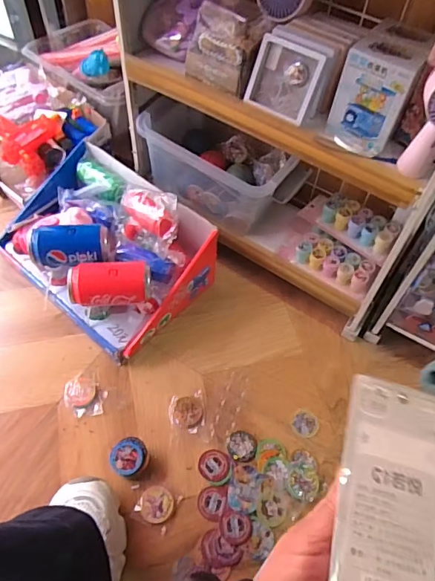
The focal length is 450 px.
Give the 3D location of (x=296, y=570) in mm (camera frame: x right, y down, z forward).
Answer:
(53, 188, 302)

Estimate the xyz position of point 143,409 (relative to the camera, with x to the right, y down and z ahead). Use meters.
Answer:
(-0.116, 0.187, 0.704)

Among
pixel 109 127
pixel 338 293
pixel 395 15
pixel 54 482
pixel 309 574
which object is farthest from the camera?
pixel 109 127

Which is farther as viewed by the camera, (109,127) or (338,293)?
(109,127)

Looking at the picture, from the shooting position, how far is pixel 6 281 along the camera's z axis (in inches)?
31.65

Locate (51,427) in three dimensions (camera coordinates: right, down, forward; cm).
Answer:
(-25.2, 20.8, 68.3)

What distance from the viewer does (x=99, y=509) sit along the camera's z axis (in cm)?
56.8

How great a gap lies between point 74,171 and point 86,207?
0.110m

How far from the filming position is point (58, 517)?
475 mm

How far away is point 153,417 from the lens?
27.50 inches

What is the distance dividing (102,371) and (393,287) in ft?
1.564

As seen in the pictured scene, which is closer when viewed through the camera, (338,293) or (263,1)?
(263,1)

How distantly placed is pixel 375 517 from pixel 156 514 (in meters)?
0.406

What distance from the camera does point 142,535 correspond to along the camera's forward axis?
0.607m

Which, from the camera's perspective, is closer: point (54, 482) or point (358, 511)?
point (358, 511)

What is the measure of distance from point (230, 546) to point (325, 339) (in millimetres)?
363

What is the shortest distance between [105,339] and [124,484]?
0.729ft

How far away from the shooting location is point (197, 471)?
2.154ft

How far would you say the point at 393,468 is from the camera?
0.314 metres

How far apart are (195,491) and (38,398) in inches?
10.93

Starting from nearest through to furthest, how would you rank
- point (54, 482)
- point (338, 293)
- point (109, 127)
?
point (54, 482) → point (338, 293) → point (109, 127)

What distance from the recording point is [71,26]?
1021 mm

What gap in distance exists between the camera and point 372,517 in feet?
0.976
